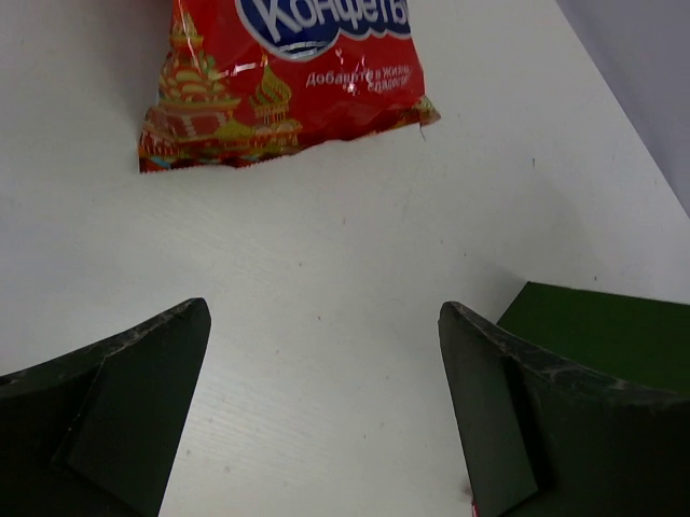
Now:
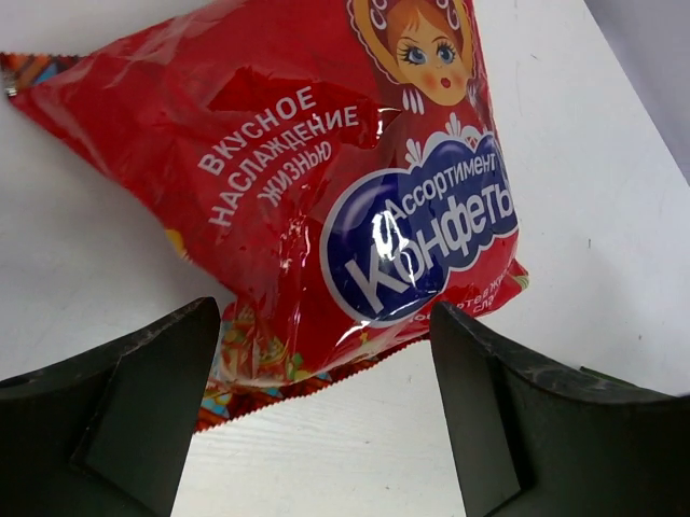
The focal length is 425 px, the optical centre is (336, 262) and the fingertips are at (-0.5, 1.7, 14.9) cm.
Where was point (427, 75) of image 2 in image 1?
out of view
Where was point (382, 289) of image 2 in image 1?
[279, 23]
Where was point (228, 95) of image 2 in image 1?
out of view
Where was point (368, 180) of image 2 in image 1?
out of view
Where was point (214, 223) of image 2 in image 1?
out of view
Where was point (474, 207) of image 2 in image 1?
[367, 1]
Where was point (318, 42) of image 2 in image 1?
out of view
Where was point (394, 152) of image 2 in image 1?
out of view
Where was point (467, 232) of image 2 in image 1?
[357, 11]
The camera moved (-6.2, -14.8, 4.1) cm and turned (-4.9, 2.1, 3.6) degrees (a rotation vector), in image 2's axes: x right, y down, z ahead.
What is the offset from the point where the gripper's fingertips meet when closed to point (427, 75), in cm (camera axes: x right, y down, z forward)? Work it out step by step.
In image 1: out of view, so can't triangulate
Estimated depth ≈ 16.9 cm
Right of the camera = (x - centre x) * depth / focal length = (427 - 336) * 16.9 / 425 = 3.6 cm
Down from the camera = (y - centre y) * depth / focal length = (75 - 262) * 16.9 / 425 = -7.4 cm
From the fingertips = (right, down, depth) - fingertips = (3.6, -7.4, 16.9) - (-0.5, 1.7, 14.9) = (4.1, -9.1, 2.0) cm
Would the fingertips close on that exact spot? no
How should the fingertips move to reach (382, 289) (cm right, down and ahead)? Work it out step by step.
In image 1: (279, 23)
Lens distortion: small
Corrected for the turn = (279, 23) rotated by (4.9, -2.1, -3.6) degrees = (242, -24)
Disparity in y = -24 - 289 = -313 px
Pixels from centre = -24 - 262 = -286 px
Depth = (focal length * move down - pixels from centre * move ahead) / disparity = (425 * (-14.8) - (-286) * 4.1) / (-313) = (-6290 - (-1172.6)) / (-313) = -5117.4 / (-313) = 16.3 cm
Right of the camera = (x - centre x) * depth / focal length = (382 - 336) * 16.3 / 425 = 1.8 cm
Down from the camera = (y - centre y) * depth / focal length = (289 - 262) * 16.3 / 425 = 1.0 cm
From the fingertips = (right, down, depth) - fingertips = (1.8, 1.0, 16.3) - (-0.5, 1.7, 14.9) = (2.3, -0.7, 1.4) cm
Would the fingertips close on that exact spot? maybe
